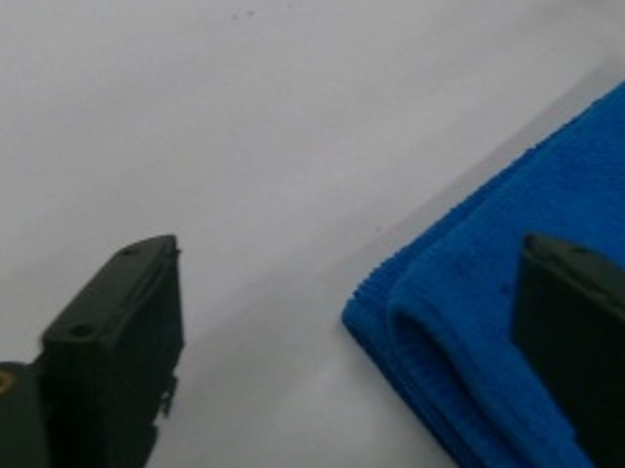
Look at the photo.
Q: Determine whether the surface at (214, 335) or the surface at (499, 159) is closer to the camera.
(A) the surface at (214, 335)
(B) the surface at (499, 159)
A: (A) the surface at (214, 335)
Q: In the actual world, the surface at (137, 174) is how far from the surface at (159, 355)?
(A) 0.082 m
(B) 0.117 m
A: (A) 0.082 m
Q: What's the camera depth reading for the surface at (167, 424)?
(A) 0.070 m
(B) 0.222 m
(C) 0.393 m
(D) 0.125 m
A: (D) 0.125 m
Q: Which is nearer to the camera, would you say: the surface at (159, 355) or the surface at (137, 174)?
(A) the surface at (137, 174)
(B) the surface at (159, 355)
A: (B) the surface at (159, 355)
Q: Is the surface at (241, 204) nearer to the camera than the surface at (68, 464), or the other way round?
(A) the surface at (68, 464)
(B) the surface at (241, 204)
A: (A) the surface at (68, 464)
